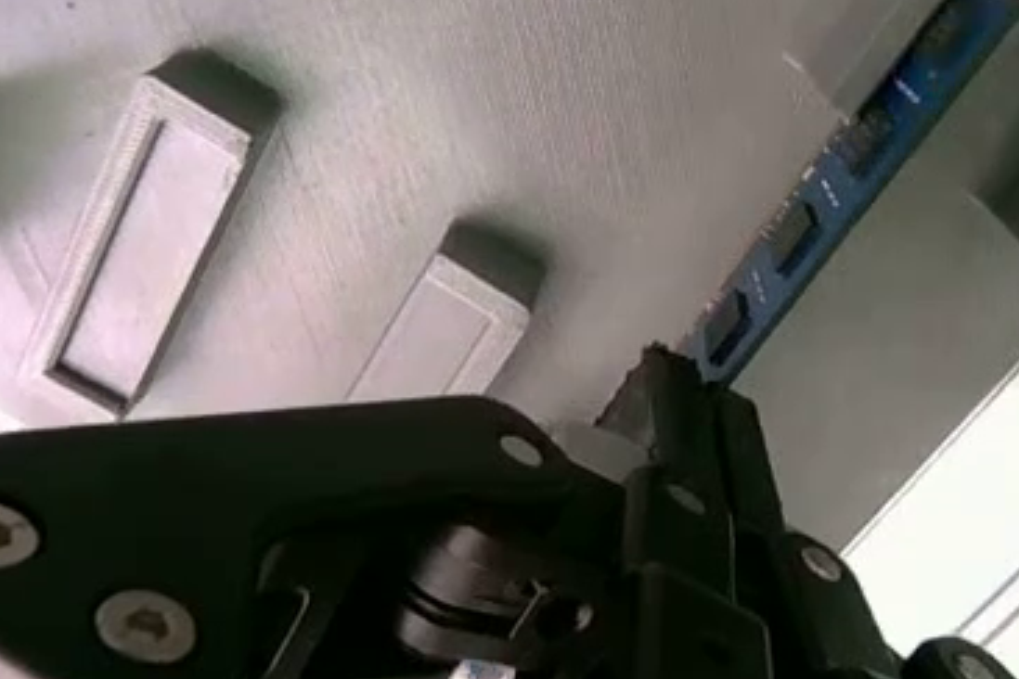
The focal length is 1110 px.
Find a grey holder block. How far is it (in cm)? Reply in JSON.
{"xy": [193, 132], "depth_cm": 15.5}
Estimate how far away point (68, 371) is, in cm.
17.8
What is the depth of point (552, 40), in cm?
15.8
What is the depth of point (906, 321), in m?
0.180
